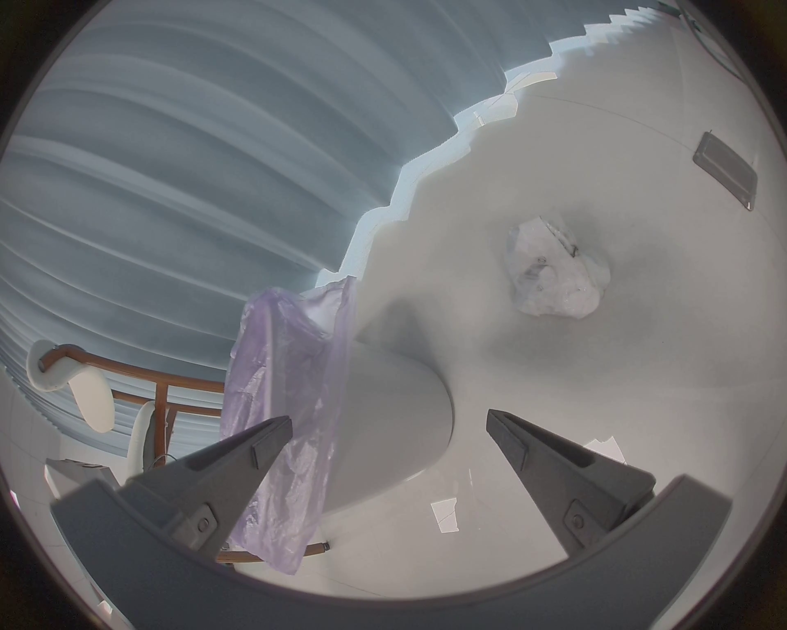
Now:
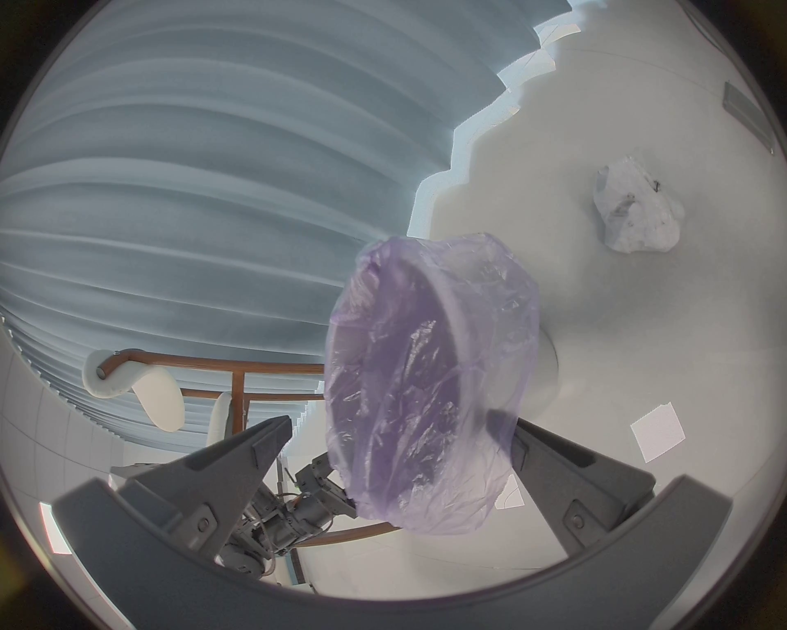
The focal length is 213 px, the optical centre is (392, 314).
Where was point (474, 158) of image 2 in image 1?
[414, 198]
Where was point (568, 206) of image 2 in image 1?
[489, 259]
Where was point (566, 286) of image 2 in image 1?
[472, 341]
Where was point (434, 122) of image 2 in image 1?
[383, 158]
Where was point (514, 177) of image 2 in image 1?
[444, 223]
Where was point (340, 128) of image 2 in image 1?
[287, 152]
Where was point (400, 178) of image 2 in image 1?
[342, 208]
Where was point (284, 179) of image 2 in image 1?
[224, 197]
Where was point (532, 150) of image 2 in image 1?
[467, 198]
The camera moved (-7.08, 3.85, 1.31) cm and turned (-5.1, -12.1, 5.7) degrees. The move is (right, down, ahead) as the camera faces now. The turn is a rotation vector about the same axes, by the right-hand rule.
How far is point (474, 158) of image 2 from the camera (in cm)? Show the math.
Match in image 1: (414, 198)
Lens distortion: too large to triangulate
Estimated depth: about 39.0 cm
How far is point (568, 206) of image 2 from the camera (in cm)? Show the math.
Match in image 1: (489, 259)
Lens distortion: too large to triangulate
Estimated depth: about 24.1 cm
